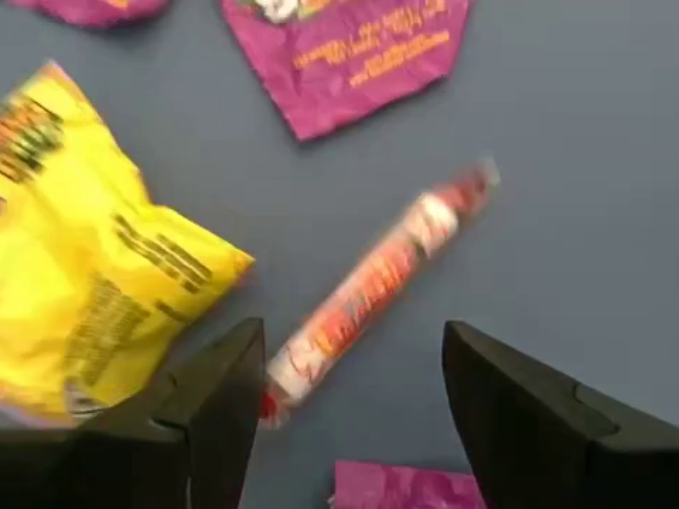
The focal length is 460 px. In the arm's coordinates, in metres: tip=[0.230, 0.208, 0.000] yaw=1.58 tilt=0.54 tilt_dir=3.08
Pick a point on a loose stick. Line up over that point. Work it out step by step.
Loose stick: at (376, 283)
Spot straight below the gripper: (357, 334)
Gap right in the picture ≈ 0.005 m
Gap up in the picture ≈ 0.013 m
Picture right, in the arm's axes = (cos(yaw), sin(yaw)) = (cos(1.58), sin(1.58)) = (-0.009, 1.000)
Picture up, in the arm's axes = (-sin(yaw), cos(yaw)) = (-1.000, -0.009)
Move = gap right * picture right + gap up * picture up = 0.005 * (-0.009, 1.000) + 0.013 * (-1.000, -0.009) = (-0.013, 0.005) m
Target = tip + move = (0.230, 0.208) + (-0.013, 0.005) = (0.217, 0.213) m
Distance to move = sqrt((-0.013)^2 + 0.005^2) = 0.014 m
Lined up before moving (within 0.02 m)? 0.014 < 0.02, so yes
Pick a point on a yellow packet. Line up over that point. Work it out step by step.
Yellow packet: at (44, 269)
Spot straight below the gripper: (357, 334)
Gap right in the picture ≈ -0.072 m
Gap up in the picture ≈ 0.014 m
Picture right, in the arm's axes = (cos(yaw), sin(yaw)) = (cos(1.58), sin(1.58)) = (-0.009, 1.000)
Picture up, in the arm's axes = (-sin(yaw), cos(yaw)) = (-1.000, -0.009)
Move = gap right * picture right + gap up * picture up = -0.072 * (-0.009, 1.000) + 0.014 * (-1.000, -0.009) = (-0.013, -0.072) m
Target = tip + move = (0.230, 0.208) + (-0.013, -0.072) = (0.217, 0.136) m
Distance to move = sqrt((-0.013)^2 + (-0.072)^2) = 0.073 m
Lined up before moving (within 0.02 m)? 0.073 >= 0.02, so no
